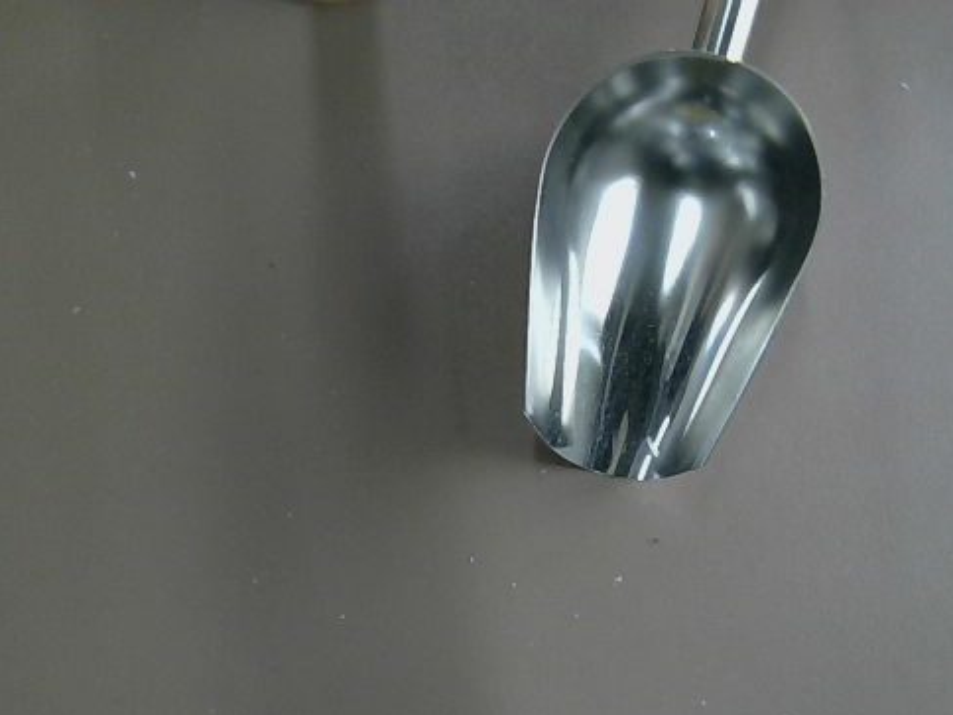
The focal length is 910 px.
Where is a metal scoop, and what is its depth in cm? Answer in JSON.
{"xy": [676, 217], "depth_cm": 31.5}
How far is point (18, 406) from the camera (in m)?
0.35
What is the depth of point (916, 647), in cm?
34.1
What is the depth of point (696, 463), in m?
0.33
